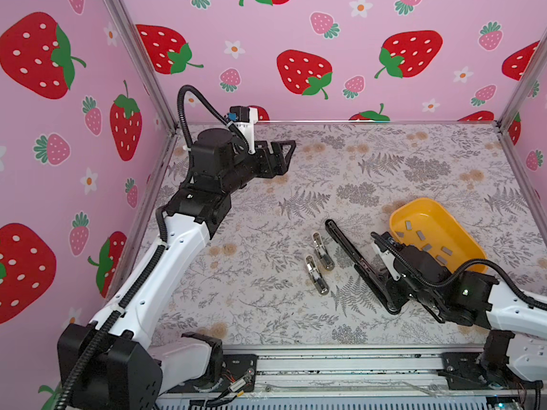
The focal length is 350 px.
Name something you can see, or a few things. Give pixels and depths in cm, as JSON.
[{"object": "black stapler", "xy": [362, 267], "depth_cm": 88.2}]
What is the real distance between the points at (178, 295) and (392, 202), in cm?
62.4
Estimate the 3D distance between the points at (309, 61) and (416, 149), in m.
0.45
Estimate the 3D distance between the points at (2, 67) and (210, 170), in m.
0.42
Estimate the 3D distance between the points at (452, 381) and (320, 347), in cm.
28.7
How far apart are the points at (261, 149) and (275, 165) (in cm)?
4.8
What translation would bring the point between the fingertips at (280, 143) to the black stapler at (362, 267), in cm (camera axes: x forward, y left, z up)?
11.3, -19.6, -30.9
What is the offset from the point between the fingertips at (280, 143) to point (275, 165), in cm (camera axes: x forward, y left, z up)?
-8.0, 0.0, -4.6
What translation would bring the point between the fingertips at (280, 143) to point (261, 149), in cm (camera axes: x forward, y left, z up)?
-10.8, 2.4, -1.6
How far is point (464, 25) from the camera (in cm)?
100.8
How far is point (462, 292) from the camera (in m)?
0.58
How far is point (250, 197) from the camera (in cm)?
104.6
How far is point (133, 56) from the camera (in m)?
1.01
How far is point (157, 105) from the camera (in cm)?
117.9
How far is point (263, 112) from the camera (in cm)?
124.0
